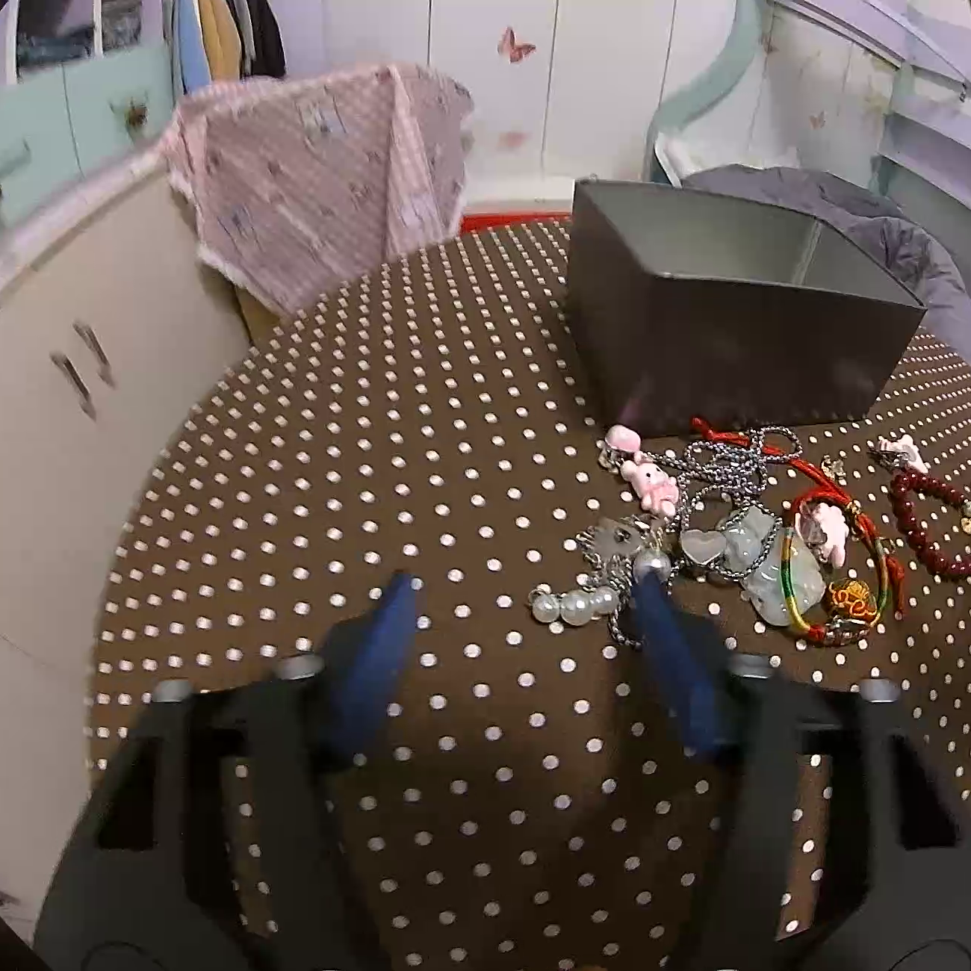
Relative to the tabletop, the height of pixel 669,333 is 47 mm.
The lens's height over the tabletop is 121 mm.
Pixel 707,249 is 38 mm above the tabletop.
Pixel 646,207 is 58 mm above the tabletop.
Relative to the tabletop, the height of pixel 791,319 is 55 mm.
